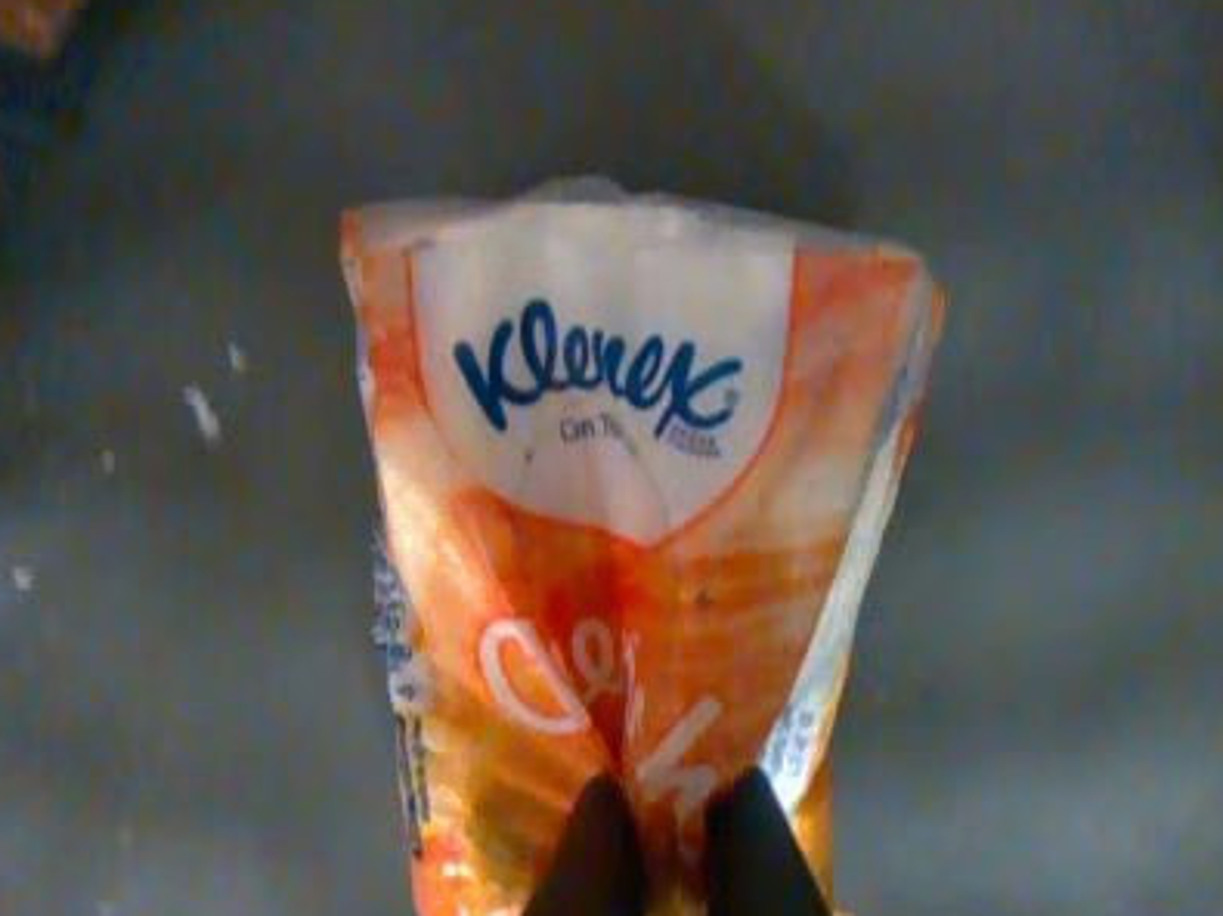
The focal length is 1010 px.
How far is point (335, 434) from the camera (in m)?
0.114
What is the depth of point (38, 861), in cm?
12.6
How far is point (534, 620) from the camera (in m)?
0.089
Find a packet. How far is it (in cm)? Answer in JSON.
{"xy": [645, 357], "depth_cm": 8.6}
